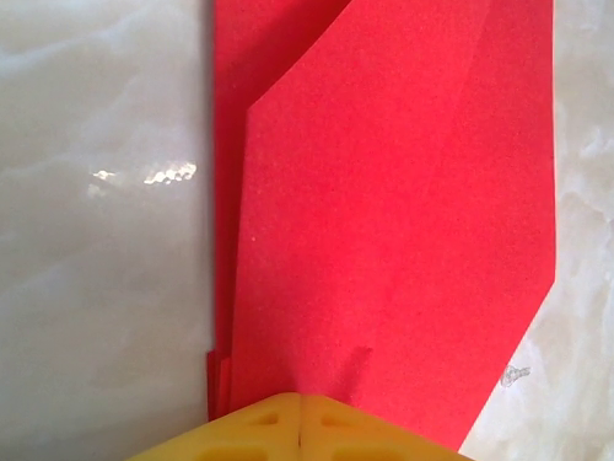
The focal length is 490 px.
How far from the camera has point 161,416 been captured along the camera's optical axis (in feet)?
0.262

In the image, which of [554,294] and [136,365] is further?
[554,294]

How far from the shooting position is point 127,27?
72mm

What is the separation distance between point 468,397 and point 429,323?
28mm

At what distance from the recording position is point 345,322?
9.6 centimetres

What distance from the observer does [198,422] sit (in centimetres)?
8.3

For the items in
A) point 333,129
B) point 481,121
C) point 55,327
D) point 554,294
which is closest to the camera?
point 55,327

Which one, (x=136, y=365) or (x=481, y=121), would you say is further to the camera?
(x=481, y=121)

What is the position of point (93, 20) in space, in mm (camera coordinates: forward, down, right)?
(69, -30, -31)

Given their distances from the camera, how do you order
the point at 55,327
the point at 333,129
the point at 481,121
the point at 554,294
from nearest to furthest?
the point at 55,327 → the point at 333,129 → the point at 481,121 → the point at 554,294

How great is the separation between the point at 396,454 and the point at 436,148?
6.5cm

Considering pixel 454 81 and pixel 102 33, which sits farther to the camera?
pixel 454 81

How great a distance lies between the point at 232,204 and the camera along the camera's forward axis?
82 millimetres

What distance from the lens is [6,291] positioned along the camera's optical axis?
0.216 feet

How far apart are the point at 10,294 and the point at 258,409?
4.3cm

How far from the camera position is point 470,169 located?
0.376 feet

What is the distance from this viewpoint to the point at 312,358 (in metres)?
0.091

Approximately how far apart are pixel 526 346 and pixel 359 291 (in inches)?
2.70

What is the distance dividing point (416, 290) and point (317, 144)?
41 mm

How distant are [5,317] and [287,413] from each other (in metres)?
0.046

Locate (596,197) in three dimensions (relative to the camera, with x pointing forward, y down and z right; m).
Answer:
(0.151, -0.010, 0.090)

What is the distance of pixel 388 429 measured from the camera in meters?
0.076

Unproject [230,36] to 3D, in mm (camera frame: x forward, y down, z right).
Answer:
(80, -32, -13)
